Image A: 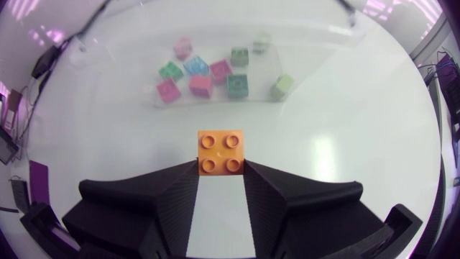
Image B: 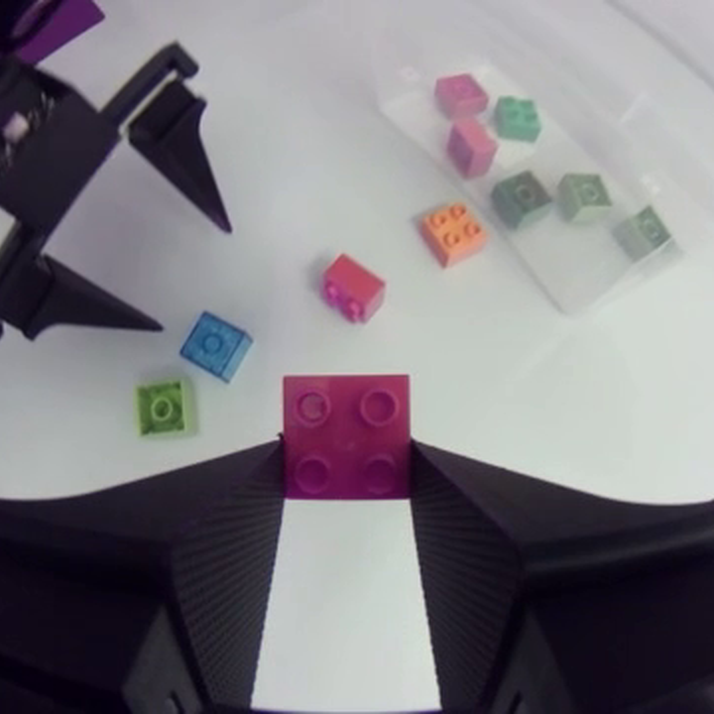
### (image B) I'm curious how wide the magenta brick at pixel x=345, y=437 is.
2.9 cm

